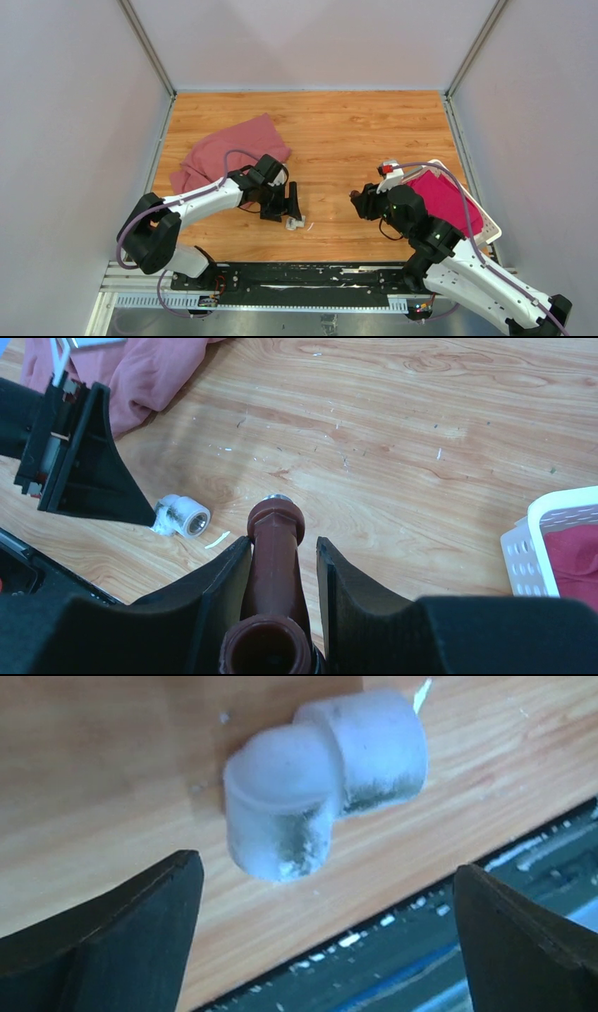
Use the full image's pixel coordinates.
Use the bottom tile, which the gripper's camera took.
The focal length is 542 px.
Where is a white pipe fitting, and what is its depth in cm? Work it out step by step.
Position in the image: (326, 778)
Edges: (228, 847), (414, 705)
Apparent size = sqrt((414 - 228)**2 + (847 - 705)**2) = 234 px
Physical size ~ 7.1 cm
Depth = focal length * physical size / apparent size = 542 * 7.1 / 234 = 16.4 cm
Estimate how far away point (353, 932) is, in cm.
27.5
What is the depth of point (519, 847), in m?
0.312
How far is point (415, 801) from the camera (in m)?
0.234
